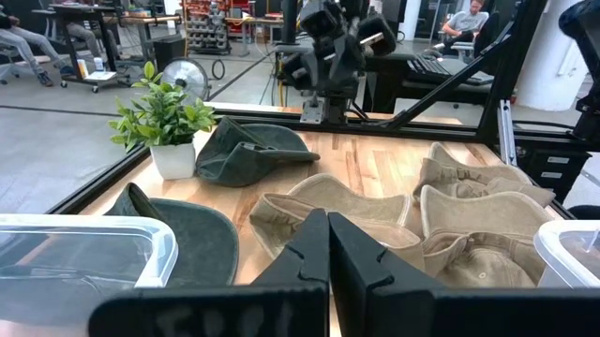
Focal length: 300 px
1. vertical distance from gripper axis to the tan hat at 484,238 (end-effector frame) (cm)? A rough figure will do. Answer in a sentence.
Viewed through the wrist-mounted camera, the tan hat at 484,238 is displaced vertically from the gripper's boresight by 14 cm down.
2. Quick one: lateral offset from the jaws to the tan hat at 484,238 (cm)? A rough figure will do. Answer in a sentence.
The lateral offset of the tan hat at 484,238 from the gripper fingertips is 20 cm right.
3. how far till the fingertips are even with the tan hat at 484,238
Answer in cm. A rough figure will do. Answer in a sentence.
Ignoring sideways offset, the tan hat at 484,238 is ahead of the fingertips along the gripper's pointing direction by 21 cm.
